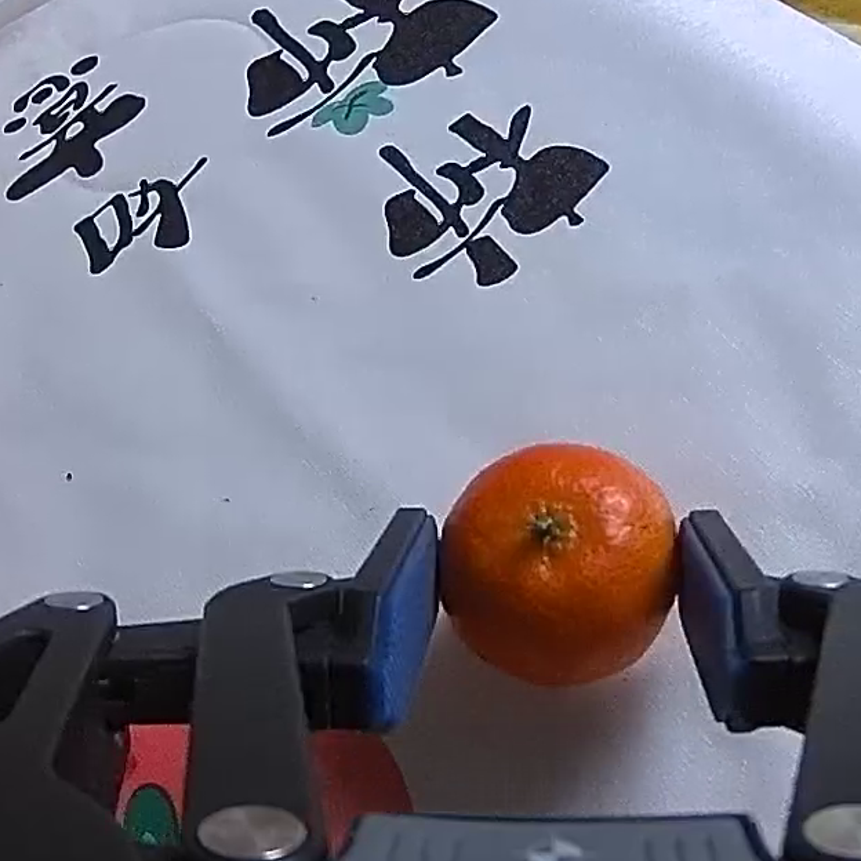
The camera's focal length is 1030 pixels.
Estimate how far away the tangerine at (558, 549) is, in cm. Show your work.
Physical size ≈ 3.4 cm
Opposite edges: (558, 443), (558, 685)
Size in the image = 685 − 443 = 242 px
Depth = focal length × physical size / size in the image = 1030 × 3.4 / 242 = 14.5 cm
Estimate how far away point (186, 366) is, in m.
0.22
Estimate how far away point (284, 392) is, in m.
0.21
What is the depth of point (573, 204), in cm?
23.3
